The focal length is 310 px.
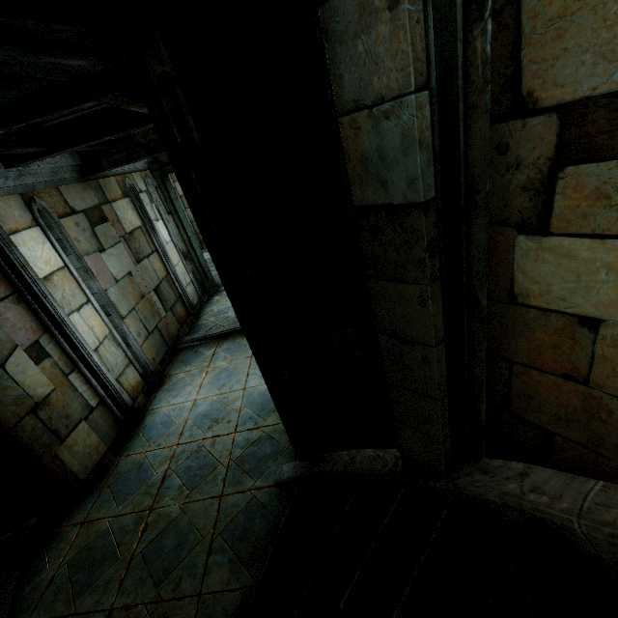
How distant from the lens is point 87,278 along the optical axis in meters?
5.16

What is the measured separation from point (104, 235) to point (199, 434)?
410cm

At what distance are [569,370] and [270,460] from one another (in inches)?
139

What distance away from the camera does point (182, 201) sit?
1515 cm

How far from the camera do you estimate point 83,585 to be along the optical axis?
10.8ft

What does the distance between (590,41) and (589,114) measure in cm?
21

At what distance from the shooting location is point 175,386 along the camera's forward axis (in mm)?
6043

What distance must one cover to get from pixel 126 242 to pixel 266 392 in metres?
4.31

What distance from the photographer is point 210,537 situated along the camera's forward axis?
11.2 ft

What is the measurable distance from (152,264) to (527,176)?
7.44m

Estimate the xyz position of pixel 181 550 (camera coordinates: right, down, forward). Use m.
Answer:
(-1.39, 2.63, 3.36)

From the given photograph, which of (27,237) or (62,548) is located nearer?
(62,548)

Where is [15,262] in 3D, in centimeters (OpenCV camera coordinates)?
(-382, -61, 403)

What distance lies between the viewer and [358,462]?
2.88 meters

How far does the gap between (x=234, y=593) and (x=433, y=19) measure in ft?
13.8

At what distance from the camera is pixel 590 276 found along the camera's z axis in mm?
1264

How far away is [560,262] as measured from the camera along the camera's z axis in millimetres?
1320

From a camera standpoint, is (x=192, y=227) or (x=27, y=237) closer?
(x=27, y=237)

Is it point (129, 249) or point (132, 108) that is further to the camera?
point (129, 249)

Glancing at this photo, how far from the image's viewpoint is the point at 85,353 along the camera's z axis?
15.6ft

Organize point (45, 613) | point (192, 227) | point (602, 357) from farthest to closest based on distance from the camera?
1. point (192, 227)
2. point (45, 613)
3. point (602, 357)

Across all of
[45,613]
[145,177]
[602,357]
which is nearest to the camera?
[602,357]

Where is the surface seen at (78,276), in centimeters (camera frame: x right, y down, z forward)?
(-367, -51, 492)
